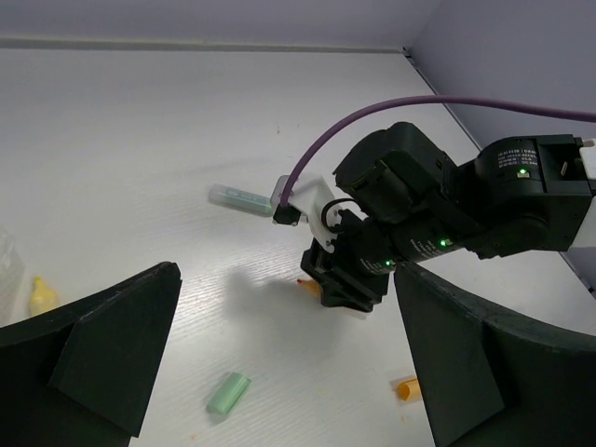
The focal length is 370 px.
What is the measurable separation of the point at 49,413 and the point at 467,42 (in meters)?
0.986

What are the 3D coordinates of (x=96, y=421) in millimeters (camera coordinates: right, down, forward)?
(-52, 49, 91)

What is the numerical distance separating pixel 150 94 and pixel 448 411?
556 mm

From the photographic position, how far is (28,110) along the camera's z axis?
441 mm

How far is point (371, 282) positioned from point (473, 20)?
2.447 ft

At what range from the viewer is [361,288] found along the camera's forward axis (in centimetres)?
36.7

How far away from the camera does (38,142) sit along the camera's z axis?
16.69 inches

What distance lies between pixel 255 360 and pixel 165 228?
0.606 ft

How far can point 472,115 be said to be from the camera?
856mm

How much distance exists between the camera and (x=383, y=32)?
85.3 centimetres

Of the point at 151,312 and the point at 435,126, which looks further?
the point at 435,126

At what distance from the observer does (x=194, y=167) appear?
0.489 meters

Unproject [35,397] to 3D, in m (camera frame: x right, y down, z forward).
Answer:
(-0.052, 0.033, 0.071)

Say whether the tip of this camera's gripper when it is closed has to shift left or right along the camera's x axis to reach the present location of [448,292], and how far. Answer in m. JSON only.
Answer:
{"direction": "right", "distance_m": 0.048}

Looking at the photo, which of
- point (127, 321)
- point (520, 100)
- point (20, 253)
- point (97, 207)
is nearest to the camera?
point (127, 321)

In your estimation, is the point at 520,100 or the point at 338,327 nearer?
the point at 338,327

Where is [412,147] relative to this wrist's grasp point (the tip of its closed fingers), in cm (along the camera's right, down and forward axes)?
(8.5, -7.4, 11.0)

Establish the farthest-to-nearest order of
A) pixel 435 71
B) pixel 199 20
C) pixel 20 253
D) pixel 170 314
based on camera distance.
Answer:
pixel 435 71, pixel 199 20, pixel 20 253, pixel 170 314

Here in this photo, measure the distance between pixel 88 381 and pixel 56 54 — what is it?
22.62 inches

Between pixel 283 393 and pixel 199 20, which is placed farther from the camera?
pixel 199 20

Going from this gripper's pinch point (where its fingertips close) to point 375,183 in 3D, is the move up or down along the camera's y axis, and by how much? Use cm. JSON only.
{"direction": "up", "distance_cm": 5.0}

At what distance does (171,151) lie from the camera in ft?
1.603

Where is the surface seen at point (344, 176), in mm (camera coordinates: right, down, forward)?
(34, -41, 290)

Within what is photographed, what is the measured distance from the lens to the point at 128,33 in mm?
581

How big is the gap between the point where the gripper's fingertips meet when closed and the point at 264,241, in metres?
0.325

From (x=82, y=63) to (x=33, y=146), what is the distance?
164mm

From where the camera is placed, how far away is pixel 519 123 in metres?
0.775
